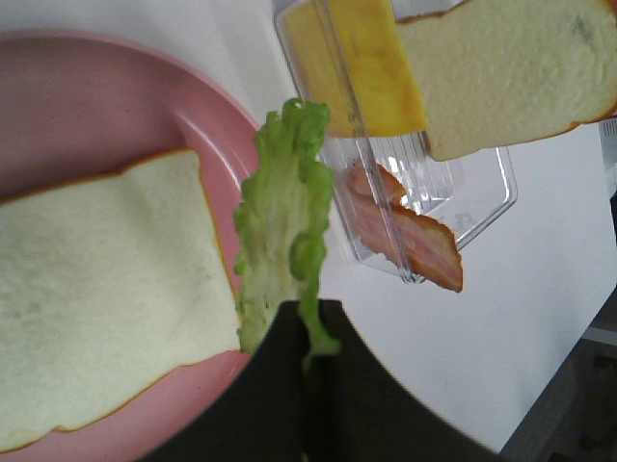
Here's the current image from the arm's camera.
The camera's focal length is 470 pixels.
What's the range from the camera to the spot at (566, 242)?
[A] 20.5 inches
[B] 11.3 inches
[A] 20.5 inches
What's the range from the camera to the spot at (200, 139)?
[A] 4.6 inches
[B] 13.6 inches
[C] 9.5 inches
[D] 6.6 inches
[C] 9.5 inches
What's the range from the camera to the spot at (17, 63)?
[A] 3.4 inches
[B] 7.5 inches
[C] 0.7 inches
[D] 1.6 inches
[B] 7.5 inches
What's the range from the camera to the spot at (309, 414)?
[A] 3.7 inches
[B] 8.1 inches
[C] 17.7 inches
[A] 3.7 inches
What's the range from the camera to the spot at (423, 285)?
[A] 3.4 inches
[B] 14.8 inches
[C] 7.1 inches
[B] 14.8 inches
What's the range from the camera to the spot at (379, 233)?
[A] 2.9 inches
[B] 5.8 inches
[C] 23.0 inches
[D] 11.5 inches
[D] 11.5 inches
